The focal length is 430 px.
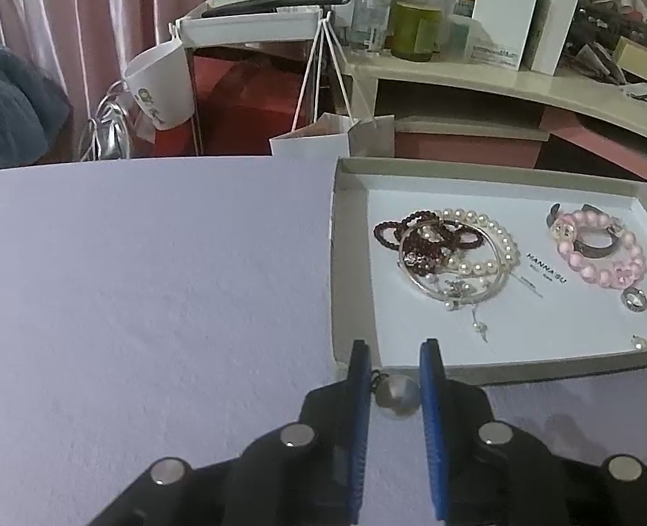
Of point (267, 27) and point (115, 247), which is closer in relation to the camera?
point (115, 247)

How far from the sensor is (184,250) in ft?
0.954

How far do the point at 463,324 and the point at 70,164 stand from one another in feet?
1.314

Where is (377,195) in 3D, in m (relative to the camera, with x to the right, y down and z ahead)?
(0.042, -0.054, 0.332)

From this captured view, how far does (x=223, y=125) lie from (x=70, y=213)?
36.7 cm

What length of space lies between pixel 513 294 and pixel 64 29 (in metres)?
1.078

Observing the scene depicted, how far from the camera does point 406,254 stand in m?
0.281

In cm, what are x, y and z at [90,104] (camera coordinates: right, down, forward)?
(-59.5, -37.8, 88.8)

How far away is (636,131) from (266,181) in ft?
2.109

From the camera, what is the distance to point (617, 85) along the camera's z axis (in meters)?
0.708

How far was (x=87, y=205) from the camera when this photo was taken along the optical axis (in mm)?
330

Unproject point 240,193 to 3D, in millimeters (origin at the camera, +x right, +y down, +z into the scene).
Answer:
(-68, -56, 339)

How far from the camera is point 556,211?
31.7cm

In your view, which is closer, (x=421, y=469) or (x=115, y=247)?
(x=421, y=469)

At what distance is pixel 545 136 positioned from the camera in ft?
2.272

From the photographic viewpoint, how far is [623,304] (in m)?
0.250

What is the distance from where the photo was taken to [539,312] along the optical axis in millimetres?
249

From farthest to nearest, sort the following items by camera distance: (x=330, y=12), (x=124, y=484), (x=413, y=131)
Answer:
(x=413, y=131) > (x=330, y=12) > (x=124, y=484)

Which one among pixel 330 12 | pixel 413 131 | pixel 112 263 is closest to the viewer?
pixel 112 263

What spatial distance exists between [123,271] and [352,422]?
0.246 meters

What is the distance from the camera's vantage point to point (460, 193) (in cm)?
33.2
